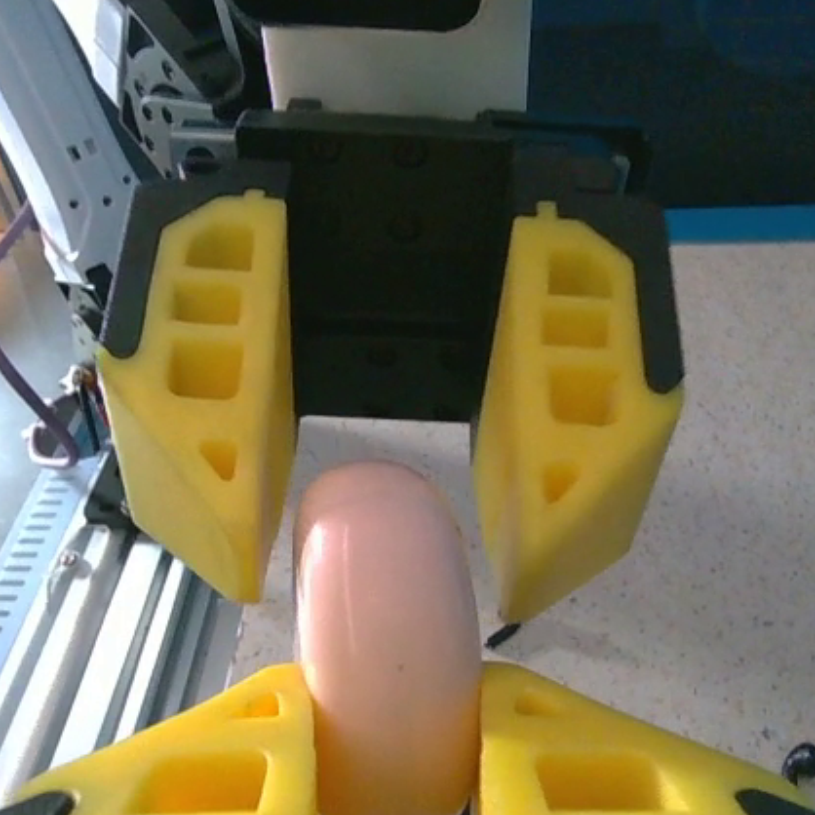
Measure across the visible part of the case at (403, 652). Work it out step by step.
Real size ~ 2.0 cm
Edge pixels: (300, 668), (479, 641)
Apparent size = sqrt((479 - 300)**2 + (668 - 641)**2) = 181 px
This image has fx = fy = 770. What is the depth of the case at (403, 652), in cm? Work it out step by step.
Depth = focal length * real size / apparent size = 770 * 2.0 / 181 = 8.5 cm
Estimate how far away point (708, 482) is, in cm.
49.4
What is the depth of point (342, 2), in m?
0.126
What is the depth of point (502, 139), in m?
0.140
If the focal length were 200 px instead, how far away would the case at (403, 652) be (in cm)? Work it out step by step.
Depth = focal length * real size / apparent size = 200 * 2.0 / 181 = 2.2 cm
